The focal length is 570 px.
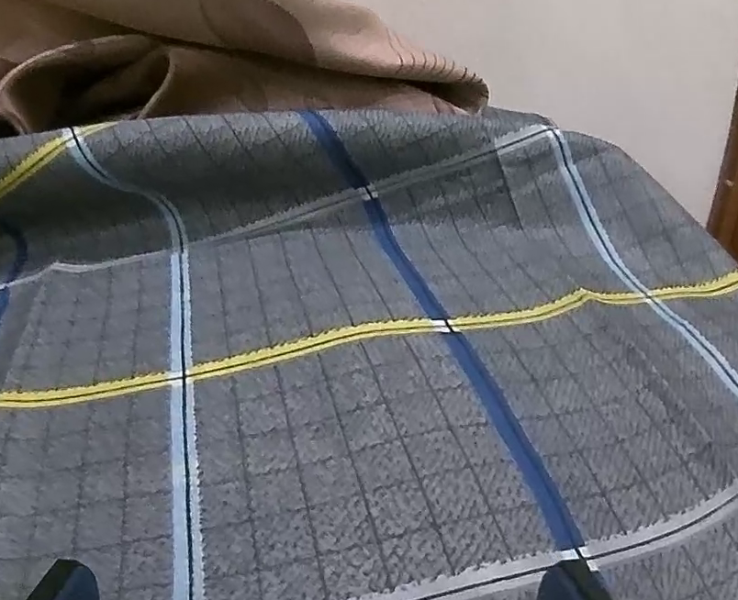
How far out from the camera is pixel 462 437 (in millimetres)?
174

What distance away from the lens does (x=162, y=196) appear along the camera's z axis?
28.1cm

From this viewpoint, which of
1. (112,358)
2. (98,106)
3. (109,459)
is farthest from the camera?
(98,106)

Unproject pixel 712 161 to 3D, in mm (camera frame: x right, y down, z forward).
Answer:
(433, -194, 608)

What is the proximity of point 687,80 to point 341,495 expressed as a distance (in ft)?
2.034

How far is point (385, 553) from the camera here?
13.9cm

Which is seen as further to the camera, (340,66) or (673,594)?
(340,66)

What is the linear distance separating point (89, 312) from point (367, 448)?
0.512ft

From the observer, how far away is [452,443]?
6.77 inches

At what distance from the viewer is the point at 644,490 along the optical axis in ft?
0.504

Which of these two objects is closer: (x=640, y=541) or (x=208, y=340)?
(x=640, y=541)

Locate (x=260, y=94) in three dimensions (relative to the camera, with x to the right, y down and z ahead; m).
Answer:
(-0.061, -0.124, 0.316)

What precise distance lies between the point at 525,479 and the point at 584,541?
0.027 meters

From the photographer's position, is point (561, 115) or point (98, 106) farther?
point (561, 115)

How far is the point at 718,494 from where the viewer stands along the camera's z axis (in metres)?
0.149

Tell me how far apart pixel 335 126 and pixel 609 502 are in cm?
20.0

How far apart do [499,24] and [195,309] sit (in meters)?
0.400

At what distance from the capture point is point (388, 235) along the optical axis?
0.943ft

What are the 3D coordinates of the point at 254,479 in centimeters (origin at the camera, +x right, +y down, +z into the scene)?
(-3.4, 5.4, 16.2)

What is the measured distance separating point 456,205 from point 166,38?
20.2cm

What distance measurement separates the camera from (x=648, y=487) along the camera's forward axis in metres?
0.154

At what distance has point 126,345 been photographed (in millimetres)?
223

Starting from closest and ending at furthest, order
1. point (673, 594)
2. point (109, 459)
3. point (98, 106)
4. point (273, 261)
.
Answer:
point (673, 594) < point (109, 459) < point (273, 261) < point (98, 106)
